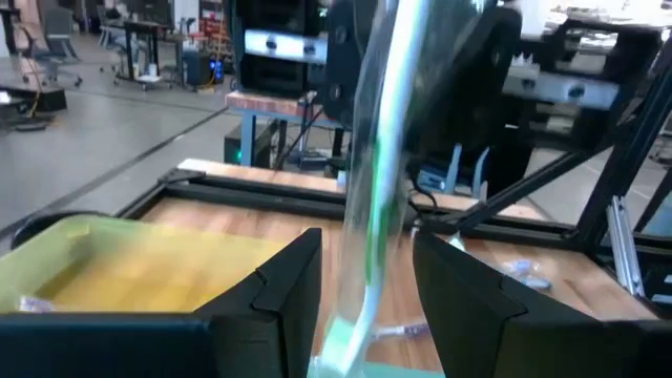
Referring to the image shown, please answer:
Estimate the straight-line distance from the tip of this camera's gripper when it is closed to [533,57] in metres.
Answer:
0.107

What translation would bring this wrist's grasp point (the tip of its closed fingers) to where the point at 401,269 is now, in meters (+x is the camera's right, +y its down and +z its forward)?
(0.081, 0.091, 0.377)

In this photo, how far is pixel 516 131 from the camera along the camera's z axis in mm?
152

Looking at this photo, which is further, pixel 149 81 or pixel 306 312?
pixel 149 81

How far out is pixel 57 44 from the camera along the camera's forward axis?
479.7 cm

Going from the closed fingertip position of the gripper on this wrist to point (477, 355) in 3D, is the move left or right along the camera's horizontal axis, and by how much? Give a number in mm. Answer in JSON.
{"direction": "right", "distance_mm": 18}

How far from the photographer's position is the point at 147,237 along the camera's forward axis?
0.386 m

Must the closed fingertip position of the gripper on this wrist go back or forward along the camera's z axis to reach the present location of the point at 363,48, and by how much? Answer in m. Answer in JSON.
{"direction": "forward", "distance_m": 0.035}

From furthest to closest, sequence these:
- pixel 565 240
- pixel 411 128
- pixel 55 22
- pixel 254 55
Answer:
pixel 55 22
pixel 565 240
pixel 254 55
pixel 411 128

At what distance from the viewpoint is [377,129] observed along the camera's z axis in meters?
0.103

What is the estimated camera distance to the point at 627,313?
464mm

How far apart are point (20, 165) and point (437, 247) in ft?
12.084

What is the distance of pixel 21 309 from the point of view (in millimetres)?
294

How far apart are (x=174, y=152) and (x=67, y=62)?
3.141m

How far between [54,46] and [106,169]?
3368 mm

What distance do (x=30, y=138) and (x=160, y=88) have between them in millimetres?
2306

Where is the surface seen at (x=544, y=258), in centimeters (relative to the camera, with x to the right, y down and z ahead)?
(35.3, 11.4, 57.7)

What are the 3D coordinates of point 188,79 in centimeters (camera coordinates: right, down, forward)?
(-228.5, -172.6, 516.4)

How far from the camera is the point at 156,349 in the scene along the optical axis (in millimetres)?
35

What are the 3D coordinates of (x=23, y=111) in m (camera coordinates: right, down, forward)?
(-3.627, -0.928, 3.882)

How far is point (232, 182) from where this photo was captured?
637 mm

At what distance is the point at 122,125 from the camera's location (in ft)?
13.108

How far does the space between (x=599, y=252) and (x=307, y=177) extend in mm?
568

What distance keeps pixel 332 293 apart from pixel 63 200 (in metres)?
2.651

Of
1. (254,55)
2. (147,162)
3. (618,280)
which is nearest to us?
(254,55)

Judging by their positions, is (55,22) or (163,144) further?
(55,22)

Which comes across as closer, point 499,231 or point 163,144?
point 499,231
